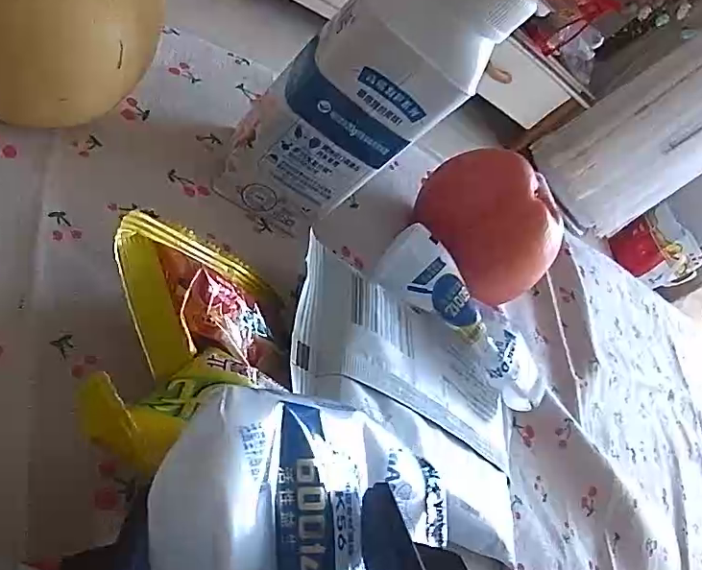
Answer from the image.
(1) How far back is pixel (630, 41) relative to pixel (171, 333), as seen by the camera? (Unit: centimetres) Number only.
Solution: 146.9
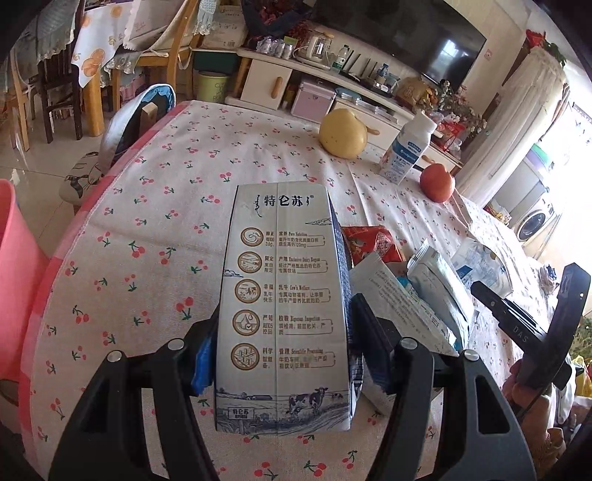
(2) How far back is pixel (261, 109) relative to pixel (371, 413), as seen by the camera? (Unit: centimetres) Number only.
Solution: 108.7
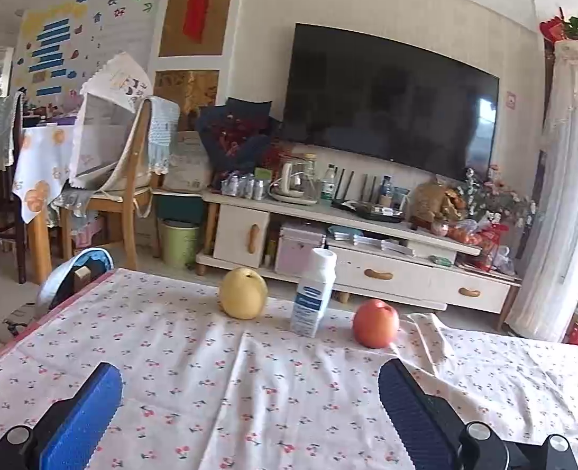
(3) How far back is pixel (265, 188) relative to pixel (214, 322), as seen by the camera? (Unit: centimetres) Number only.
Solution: 113.0
